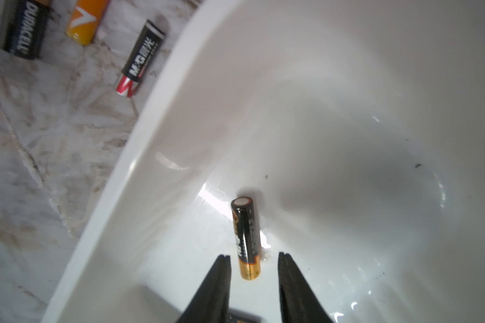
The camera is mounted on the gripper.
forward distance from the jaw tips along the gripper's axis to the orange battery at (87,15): 5.8 centimeters
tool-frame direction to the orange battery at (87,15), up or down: up
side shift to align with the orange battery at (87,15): 9.3 centimeters to the left
